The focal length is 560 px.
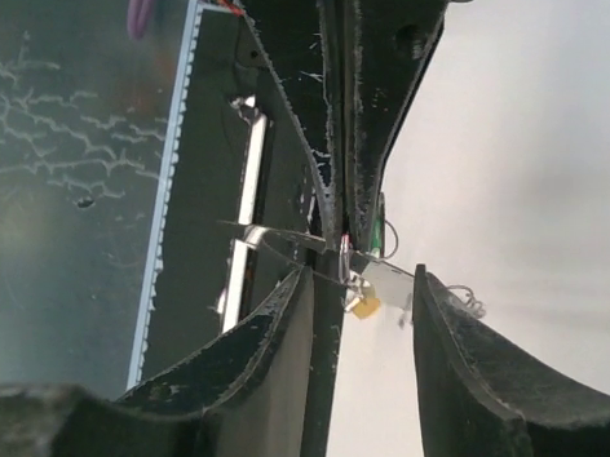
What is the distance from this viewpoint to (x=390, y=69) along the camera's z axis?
0.12 m

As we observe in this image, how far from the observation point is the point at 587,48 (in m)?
0.44

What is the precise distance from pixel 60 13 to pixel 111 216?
0.18 m

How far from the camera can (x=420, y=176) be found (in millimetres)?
452

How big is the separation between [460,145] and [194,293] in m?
0.25

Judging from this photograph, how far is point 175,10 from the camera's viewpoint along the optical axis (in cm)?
48.3

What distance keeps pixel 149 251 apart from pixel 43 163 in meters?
0.12

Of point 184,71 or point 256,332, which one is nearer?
point 256,332

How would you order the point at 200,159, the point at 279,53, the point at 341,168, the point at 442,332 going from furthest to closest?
the point at 200,159
the point at 341,168
the point at 279,53
the point at 442,332

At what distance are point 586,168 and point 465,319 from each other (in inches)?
15.61

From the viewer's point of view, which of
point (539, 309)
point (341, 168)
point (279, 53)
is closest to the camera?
point (279, 53)

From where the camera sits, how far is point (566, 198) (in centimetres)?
43.5

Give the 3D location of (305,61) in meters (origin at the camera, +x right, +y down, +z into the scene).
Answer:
(0.000, -0.037, 0.123)

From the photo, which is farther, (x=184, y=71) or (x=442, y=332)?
(x=184, y=71)

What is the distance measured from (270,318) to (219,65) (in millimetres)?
403

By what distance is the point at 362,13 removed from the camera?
108mm

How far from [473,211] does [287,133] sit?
0.17m

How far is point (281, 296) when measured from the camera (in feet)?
0.39

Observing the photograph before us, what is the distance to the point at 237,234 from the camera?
1.510 feet

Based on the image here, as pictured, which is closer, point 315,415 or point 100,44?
point 315,415

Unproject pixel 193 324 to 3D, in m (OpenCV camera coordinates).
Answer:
(-0.087, 0.076, 0.458)

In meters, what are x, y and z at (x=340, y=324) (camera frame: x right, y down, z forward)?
(0.030, 0.077, 0.452)

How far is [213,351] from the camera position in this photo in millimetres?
91
